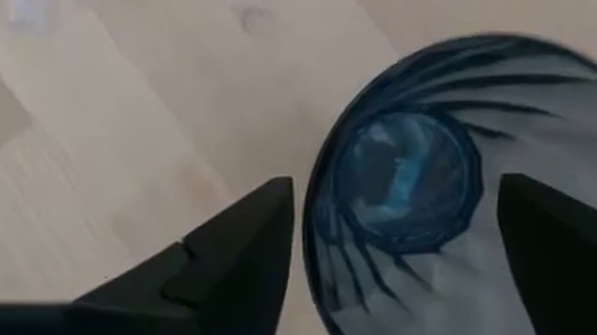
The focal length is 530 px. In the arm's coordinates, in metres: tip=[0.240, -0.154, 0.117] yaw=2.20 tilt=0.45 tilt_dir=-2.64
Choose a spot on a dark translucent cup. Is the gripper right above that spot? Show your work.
Dark translucent cup: pixel (397, 256)
Spot straight below the gripper: (351, 172)
Offset right in the picture ≈ 0.021 m
Offset up in the picture ≈ -0.036 m
Picture right, in the arm's axes = (cos(yaw), sin(yaw)) = (cos(2.20), sin(2.20)) = (-0.589, 0.808)
Picture up, in the arm's axes = (-sin(yaw), cos(yaw)) = (-0.808, -0.589)
Move = offset right × picture right + offset up × picture up = 0.021 × (-0.589, 0.808) + (-0.036) × (-0.808, -0.589) = (0.017, 0.038) m
Target = tip + move = (0.240, -0.154) + (0.017, 0.038) = (0.257, -0.116) m
Distance to move = √(0.017² + 0.038²) = 0.042 m
Lined up (within 0.02 m)? 0.042 ≥ 0.02, so no
